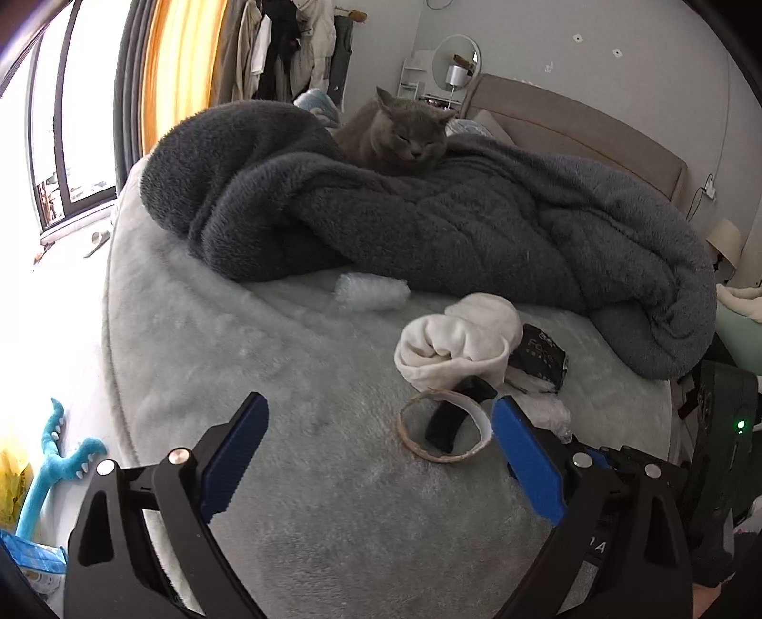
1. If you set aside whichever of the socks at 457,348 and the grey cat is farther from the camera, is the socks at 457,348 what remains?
yes
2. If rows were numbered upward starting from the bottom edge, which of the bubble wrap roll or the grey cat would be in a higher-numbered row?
the grey cat
